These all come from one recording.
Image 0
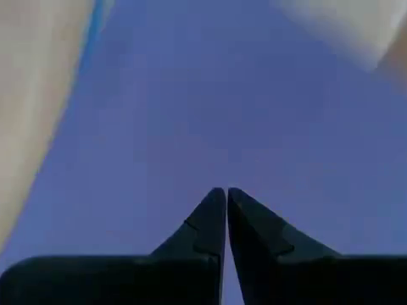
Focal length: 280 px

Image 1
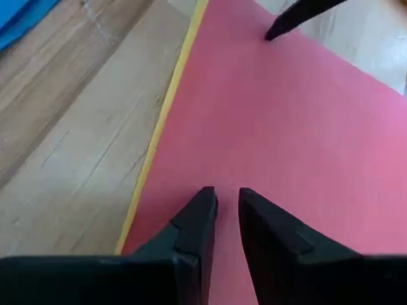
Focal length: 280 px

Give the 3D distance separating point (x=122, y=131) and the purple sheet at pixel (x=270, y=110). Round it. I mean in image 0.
3 inches.
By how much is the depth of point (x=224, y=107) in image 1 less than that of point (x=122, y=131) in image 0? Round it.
2 inches.
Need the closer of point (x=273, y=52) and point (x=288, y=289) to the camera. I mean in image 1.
Point (x=288, y=289).
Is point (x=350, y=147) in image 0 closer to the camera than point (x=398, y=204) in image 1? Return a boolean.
False
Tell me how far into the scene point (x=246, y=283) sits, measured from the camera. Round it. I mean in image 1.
4 inches.
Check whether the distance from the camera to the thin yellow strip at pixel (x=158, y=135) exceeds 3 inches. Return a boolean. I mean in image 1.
True
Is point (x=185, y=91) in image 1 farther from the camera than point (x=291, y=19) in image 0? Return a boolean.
False
